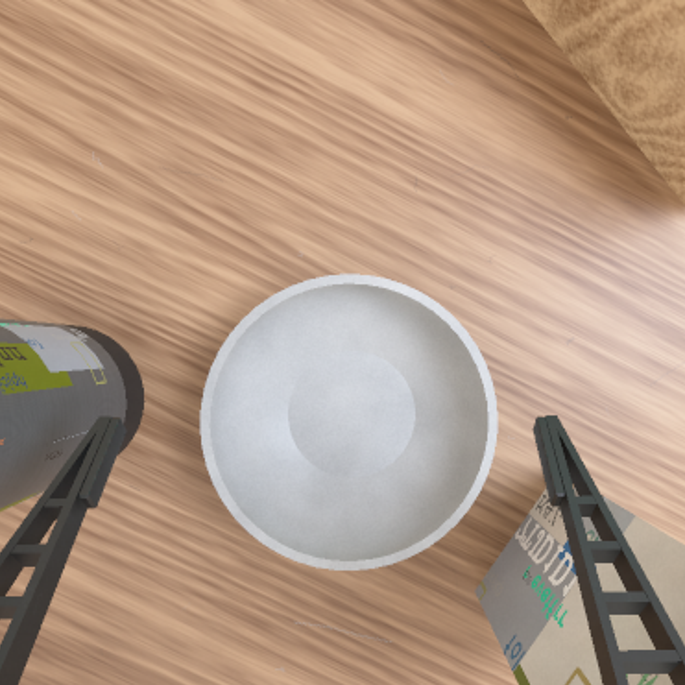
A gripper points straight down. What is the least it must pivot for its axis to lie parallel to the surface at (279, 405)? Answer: Approx. 64°
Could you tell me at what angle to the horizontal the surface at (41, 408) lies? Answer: Approx. 90°
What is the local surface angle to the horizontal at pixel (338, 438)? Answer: Approx. 0°
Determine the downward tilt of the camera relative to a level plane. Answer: Approx. 88°
